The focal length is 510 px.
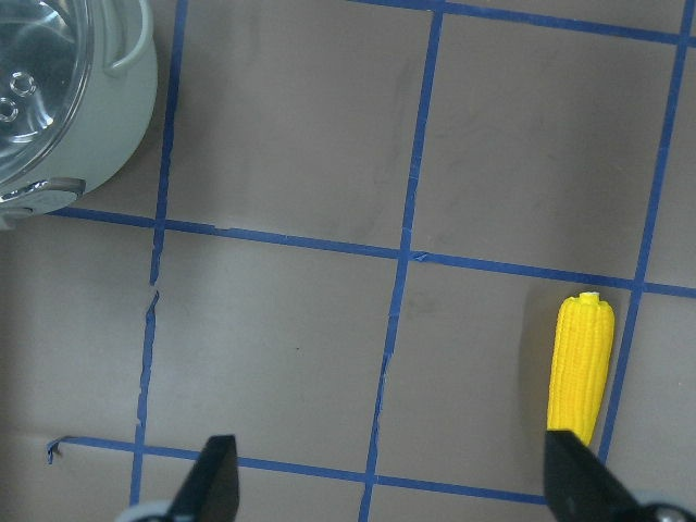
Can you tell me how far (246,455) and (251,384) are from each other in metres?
0.077

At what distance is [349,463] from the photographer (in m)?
0.527

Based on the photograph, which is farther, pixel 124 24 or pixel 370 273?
pixel 370 273

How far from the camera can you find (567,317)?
47.3 centimetres

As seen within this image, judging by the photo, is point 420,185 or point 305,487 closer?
point 420,185

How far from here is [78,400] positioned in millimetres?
522

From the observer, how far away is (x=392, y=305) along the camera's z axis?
50.6 cm

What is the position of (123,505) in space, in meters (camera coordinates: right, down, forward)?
(-0.241, 0.258, 0.536)

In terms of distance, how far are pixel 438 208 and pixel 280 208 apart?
6.11 inches

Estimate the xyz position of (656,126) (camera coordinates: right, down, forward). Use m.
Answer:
(0.293, -0.130, 0.481)

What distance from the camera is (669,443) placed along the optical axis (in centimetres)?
52.1

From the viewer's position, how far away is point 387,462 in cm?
52.6

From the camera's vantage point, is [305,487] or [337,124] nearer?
[337,124]

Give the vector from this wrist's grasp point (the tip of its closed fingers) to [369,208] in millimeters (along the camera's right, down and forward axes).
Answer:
(7, -111, 334)

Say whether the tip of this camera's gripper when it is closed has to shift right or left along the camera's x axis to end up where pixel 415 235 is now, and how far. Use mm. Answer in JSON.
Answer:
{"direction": "right", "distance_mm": 53}

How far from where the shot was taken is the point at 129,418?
0.524 m

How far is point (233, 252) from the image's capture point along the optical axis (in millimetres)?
501

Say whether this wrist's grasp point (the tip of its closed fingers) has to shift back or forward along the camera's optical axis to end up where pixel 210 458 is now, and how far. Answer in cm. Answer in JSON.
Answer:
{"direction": "back", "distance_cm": 3.0}

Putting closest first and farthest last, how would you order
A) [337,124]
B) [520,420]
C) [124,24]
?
1. [124,24]
2. [337,124]
3. [520,420]

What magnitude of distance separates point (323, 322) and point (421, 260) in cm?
11.6

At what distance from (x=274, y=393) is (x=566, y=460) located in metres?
0.419

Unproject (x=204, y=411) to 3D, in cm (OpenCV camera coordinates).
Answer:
(-14.9, 15.4, 52.2)

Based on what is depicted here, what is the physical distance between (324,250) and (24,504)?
42.4cm

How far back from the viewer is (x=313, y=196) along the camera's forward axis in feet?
1.618

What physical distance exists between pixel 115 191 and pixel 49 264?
10.2 centimetres

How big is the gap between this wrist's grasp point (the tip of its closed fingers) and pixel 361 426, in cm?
37.8

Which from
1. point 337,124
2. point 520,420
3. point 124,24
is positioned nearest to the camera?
point 124,24
